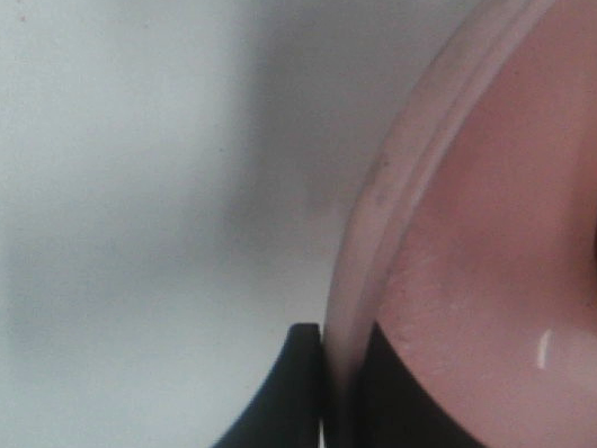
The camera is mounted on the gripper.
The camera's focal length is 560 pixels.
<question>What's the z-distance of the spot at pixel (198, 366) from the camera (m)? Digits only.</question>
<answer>0.159</answer>
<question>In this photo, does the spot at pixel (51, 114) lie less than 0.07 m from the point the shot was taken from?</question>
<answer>no</answer>
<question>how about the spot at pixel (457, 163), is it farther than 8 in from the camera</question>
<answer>no</answer>
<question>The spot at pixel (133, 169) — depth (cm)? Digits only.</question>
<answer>13.7</answer>
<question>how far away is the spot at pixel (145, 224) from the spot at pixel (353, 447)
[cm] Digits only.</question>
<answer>8.7</answer>
